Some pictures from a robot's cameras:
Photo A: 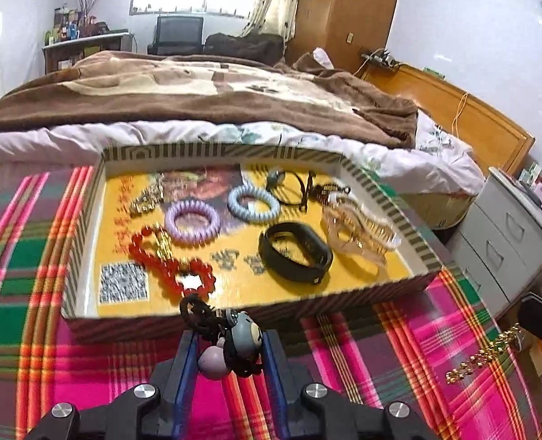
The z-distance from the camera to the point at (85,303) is 16.1 cm.
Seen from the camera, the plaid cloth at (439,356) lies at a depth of 20.1 cm.
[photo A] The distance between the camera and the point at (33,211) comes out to 21.8 cm.
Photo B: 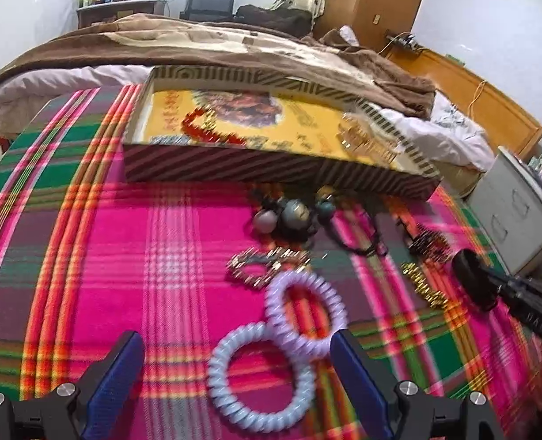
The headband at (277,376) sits 11.8 cm from the camera.
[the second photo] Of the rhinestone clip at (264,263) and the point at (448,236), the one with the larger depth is the point at (448,236).
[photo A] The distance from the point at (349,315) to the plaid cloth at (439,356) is 10.4 cm.
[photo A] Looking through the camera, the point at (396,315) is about 22.7 cm away.
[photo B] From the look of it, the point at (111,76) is 50.0 cm from the camera.
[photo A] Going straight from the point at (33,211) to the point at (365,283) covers 35.1 cm.
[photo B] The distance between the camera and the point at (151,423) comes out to 8.5 cm.
